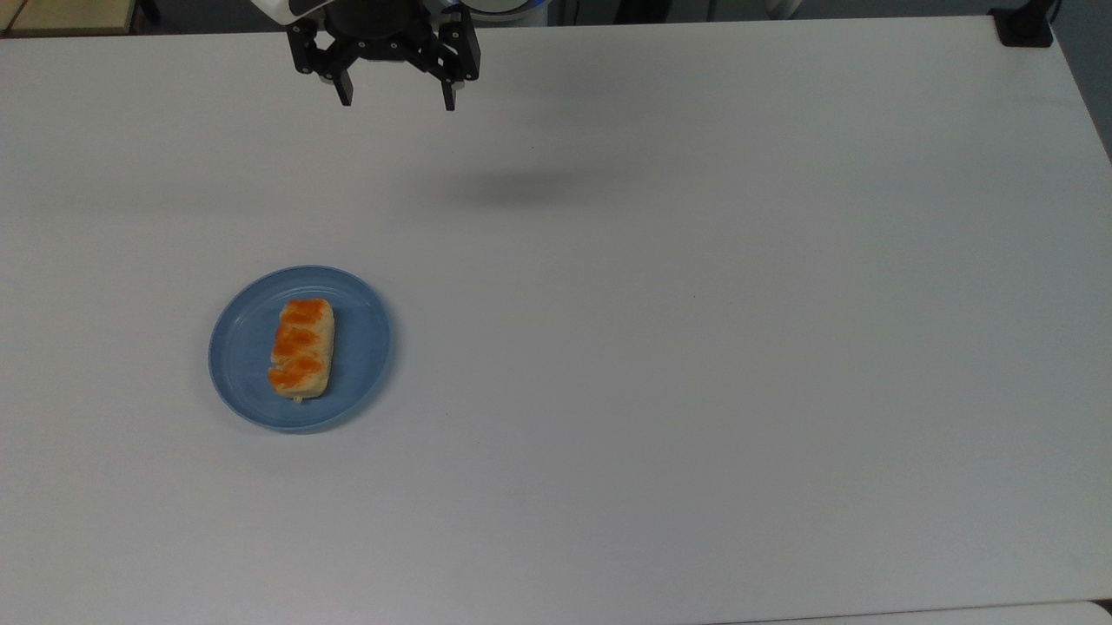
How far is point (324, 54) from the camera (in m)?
0.650
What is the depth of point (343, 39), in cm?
61.2
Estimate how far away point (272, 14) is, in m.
0.494
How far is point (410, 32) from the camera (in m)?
0.603
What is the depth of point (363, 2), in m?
0.540
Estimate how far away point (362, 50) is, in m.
0.611
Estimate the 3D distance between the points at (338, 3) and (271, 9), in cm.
6.7
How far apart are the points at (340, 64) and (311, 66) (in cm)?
3.0
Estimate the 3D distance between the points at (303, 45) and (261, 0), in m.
0.130
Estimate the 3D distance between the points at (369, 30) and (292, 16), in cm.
7.3
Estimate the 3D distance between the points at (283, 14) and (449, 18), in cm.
14.6
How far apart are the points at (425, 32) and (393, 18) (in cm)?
4.4
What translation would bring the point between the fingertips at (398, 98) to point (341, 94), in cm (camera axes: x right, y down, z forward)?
-4.5, 0.2, -2.0
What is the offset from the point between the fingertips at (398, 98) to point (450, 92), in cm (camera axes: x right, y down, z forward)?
5.0, 0.0, -2.0
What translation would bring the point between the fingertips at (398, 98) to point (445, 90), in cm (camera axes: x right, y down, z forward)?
4.6, 0.2, -3.0
